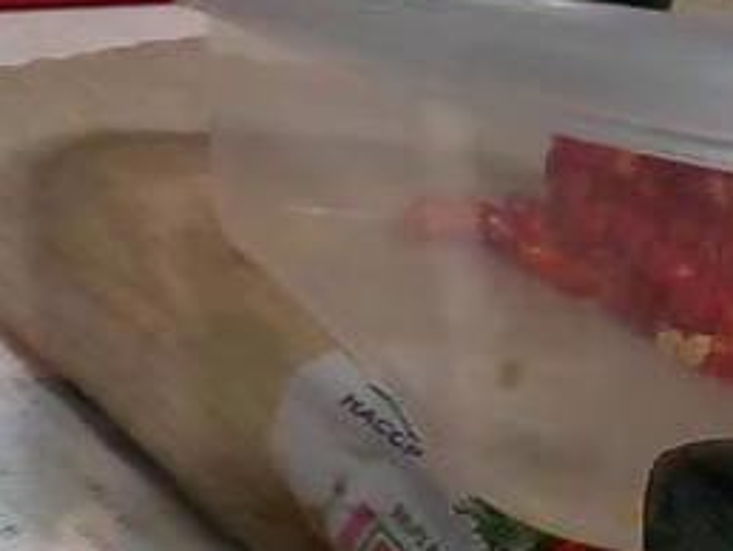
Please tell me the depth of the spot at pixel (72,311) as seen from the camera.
23.6 cm.

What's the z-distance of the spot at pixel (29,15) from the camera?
39.6 cm.

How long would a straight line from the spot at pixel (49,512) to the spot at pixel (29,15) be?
25.7 cm.

